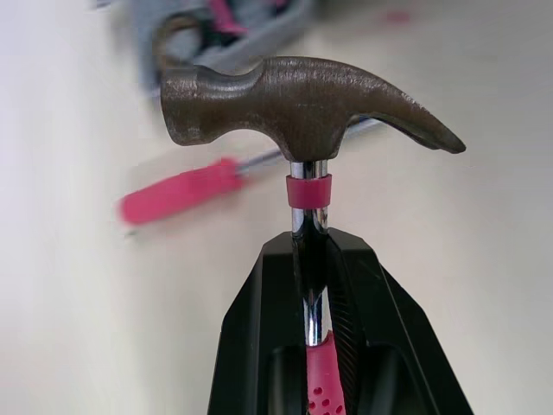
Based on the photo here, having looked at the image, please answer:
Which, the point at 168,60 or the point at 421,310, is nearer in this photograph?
the point at 421,310

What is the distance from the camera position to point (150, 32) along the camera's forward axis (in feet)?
0.697

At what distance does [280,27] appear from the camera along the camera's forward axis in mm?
180

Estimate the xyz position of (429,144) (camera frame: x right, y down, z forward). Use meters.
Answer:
(0.038, -0.016, 0.086)

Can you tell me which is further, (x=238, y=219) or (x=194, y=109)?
(x=238, y=219)

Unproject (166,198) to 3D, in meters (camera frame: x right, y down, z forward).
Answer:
(-0.071, -0.007, 0.213)

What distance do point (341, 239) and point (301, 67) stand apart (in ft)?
0.144

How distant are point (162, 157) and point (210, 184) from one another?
0.044 meters

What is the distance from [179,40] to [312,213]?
6.55 inches

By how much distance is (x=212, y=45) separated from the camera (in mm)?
195

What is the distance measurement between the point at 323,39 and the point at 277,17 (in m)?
0.028

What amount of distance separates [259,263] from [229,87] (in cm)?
4.2

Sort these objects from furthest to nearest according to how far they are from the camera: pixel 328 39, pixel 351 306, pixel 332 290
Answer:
pixel 328 39 → pixel 332 290 → pixel 351 306

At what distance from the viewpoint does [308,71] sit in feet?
0.256

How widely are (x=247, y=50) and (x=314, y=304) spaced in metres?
0.151

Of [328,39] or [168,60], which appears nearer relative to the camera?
[328,39]

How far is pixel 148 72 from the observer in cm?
21.4

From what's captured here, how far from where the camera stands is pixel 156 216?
216 mm

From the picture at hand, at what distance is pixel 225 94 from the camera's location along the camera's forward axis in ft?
0.261

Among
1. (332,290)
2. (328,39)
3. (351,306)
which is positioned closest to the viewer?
(351,306)

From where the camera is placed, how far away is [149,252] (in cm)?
22.2

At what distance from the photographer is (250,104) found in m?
0.080

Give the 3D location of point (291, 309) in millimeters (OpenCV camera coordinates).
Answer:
(2, 19, 65)
